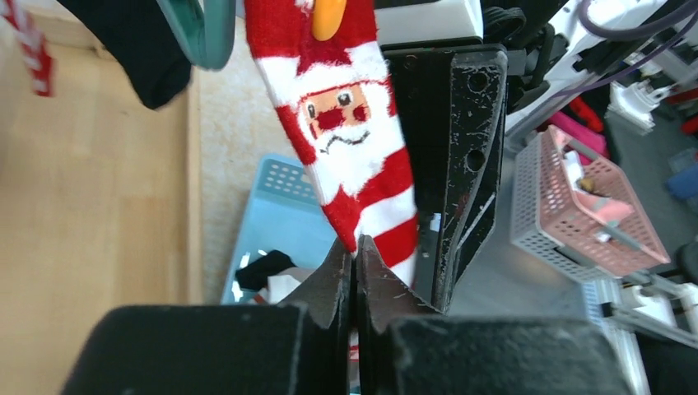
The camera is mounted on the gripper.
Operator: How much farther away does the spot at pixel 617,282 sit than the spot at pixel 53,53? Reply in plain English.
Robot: Taking the spot at pixel 53,53 as the reference, the spot at pixel 617,282 is farther away by 0.282 m.
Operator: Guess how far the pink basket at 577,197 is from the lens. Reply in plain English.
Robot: The pink basket at 577,197 lies at roughly 0.656 m from the camera.
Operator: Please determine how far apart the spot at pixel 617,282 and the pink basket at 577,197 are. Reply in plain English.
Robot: The segment joining the spot at pixel 617,282 and the pink basket at 577,197 has a length of 0.310 m.
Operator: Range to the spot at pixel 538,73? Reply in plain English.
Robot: In camera coordinates, the spot at pixel 538,73 has a depth of 0.271 m.
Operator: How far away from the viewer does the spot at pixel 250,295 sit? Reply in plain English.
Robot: The spot at pixel 250,295 lies at roughly 0.477 m from the camera.
